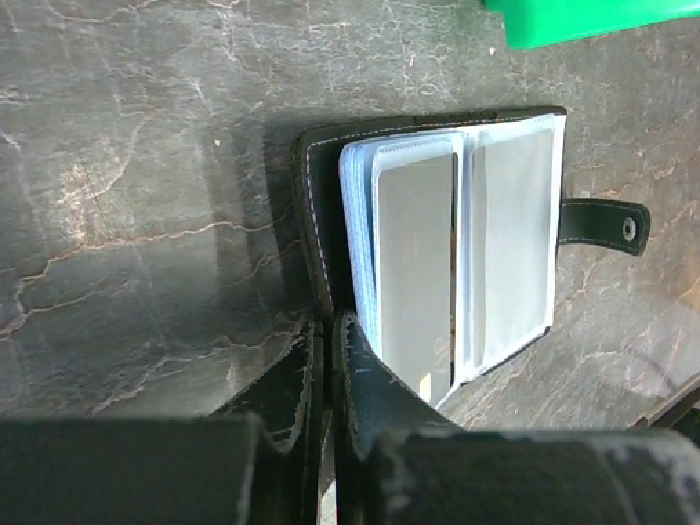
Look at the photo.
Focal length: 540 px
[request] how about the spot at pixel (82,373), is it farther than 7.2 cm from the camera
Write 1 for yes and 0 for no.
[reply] 1
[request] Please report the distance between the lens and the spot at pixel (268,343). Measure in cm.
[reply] 14.9 cm.
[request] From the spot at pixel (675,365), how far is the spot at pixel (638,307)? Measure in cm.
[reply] 12.7 cm.
